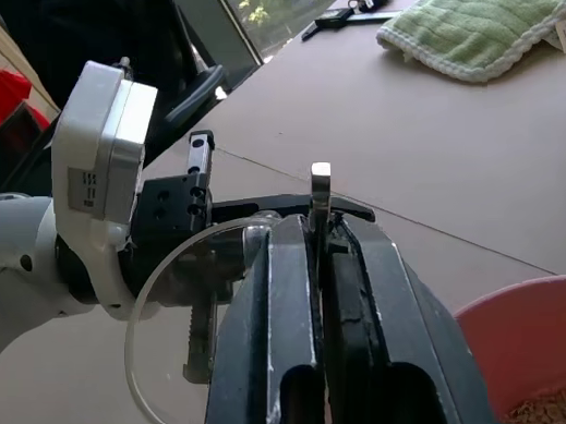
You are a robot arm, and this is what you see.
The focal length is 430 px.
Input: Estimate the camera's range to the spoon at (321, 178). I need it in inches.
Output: ~3.3 in
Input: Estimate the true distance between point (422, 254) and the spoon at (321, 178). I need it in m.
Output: ~0.200 m
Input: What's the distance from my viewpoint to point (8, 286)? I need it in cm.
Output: ~19.0 cm
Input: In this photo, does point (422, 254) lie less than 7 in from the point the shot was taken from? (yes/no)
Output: No
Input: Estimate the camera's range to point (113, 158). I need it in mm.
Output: ~132 mm
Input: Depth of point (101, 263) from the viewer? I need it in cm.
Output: ~16.5 cm
